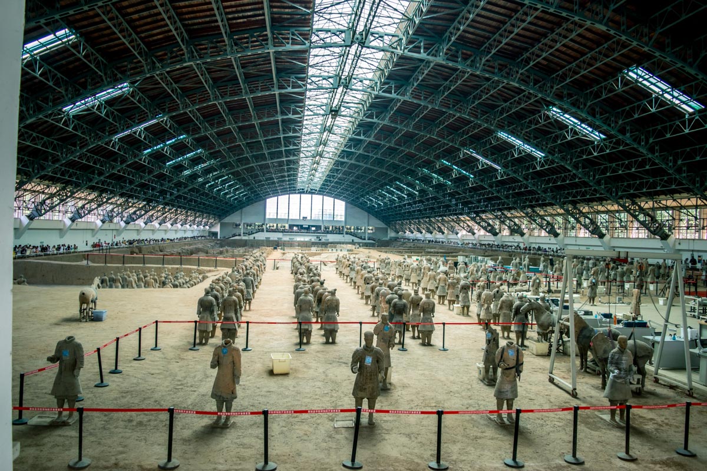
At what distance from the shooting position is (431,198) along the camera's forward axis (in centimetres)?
6003

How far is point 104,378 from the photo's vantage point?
9.68 m

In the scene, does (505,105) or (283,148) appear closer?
(505,105)

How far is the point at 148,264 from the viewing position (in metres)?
37.5

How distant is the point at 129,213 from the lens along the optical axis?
168 feet

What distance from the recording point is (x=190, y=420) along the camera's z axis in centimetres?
772

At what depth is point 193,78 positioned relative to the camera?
24.2 meters

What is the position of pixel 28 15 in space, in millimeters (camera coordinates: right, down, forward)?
(-10248, -6959, 13680)

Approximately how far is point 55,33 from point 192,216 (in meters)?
60.8

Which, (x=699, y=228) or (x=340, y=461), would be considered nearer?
(x=340, y=461)

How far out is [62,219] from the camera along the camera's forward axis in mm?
39562

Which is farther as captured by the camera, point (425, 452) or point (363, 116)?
point (363, 116)

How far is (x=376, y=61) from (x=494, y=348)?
2135 centimetres

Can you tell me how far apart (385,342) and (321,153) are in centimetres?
4047

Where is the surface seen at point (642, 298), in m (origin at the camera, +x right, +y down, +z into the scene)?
(15.94, 3.49, 23.92)

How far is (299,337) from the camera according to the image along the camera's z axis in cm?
1374

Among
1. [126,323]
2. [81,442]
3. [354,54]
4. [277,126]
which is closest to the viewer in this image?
[81,442]

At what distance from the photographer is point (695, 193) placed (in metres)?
26.6

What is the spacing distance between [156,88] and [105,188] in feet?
69.7

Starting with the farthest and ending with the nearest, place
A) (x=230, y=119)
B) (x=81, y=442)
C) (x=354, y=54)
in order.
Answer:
(x=230, y=119), (x=354, y=54), (x=81, y=442)

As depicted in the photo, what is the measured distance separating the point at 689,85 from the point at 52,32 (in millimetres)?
25150

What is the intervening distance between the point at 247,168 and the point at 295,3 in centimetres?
3686

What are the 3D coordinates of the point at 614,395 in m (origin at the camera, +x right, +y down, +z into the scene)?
(4.70, 2.89, 7.80)
